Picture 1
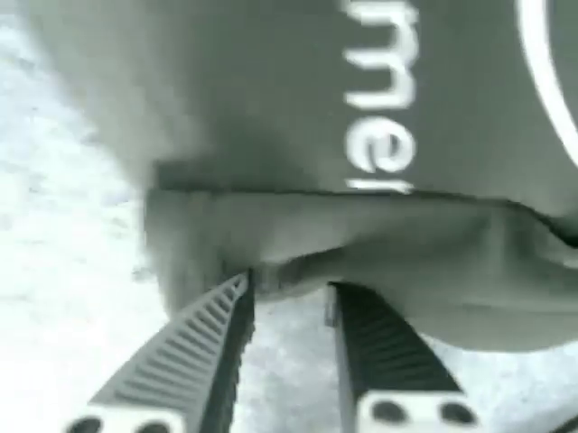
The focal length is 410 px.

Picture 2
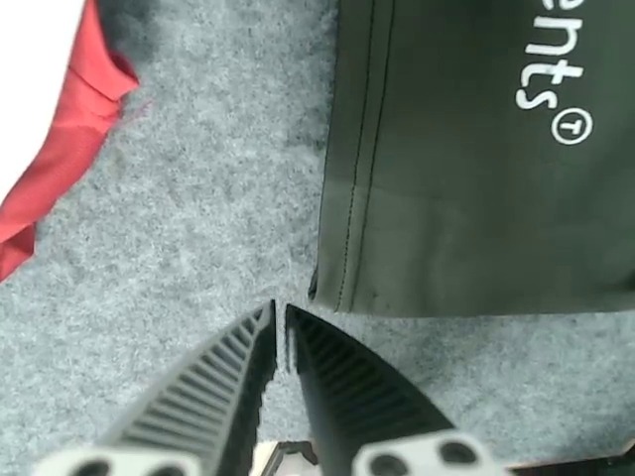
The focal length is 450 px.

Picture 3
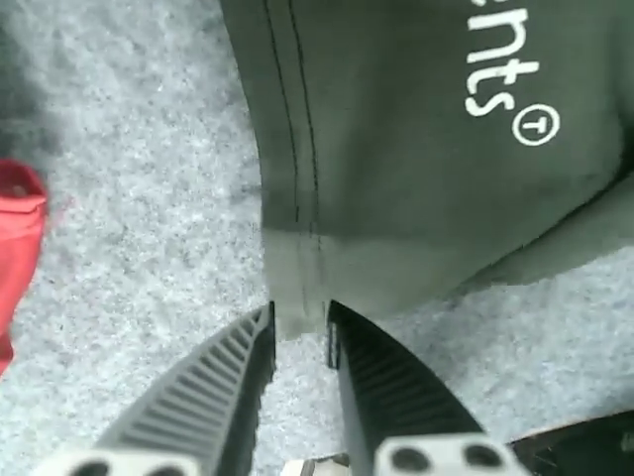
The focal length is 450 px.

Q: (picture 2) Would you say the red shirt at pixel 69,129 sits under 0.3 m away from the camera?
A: yes
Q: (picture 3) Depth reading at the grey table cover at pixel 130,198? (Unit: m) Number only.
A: 0.145
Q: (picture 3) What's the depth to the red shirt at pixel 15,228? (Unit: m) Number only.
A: 0.131
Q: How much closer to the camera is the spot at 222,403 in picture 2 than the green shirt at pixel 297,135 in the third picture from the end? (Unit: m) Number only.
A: 0.031
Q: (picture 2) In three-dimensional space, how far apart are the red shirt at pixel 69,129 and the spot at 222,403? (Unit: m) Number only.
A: 0.098
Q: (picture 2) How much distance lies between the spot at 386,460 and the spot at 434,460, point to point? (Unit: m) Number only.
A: 0.007
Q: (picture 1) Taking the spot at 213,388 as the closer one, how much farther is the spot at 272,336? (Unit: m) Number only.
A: 0.096
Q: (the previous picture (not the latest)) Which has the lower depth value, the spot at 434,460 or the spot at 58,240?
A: spot at 434,460
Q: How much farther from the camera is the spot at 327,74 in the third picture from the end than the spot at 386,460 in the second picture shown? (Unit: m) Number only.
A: 0.034
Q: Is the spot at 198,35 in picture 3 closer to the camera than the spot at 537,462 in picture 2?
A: yes
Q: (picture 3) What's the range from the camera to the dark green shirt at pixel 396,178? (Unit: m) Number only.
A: 0.146
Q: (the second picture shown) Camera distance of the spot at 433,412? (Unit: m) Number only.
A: 0.086
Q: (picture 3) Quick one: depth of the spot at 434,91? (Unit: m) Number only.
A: 0.132
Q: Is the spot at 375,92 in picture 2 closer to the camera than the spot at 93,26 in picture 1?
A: no
